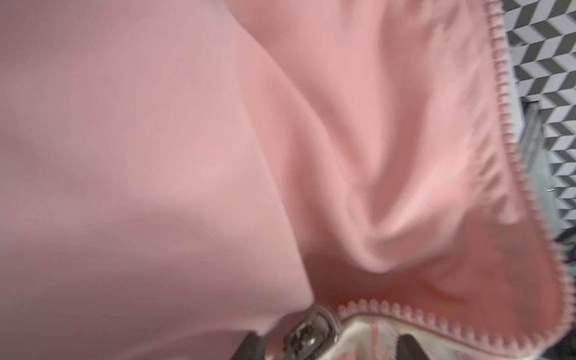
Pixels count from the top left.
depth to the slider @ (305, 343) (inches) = 3.9
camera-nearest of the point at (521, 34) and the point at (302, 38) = point at (302, 38)
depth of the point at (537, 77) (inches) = 15.7
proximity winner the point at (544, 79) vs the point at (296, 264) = point at (296, 264)
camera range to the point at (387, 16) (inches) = 3.5
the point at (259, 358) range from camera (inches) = 3.4
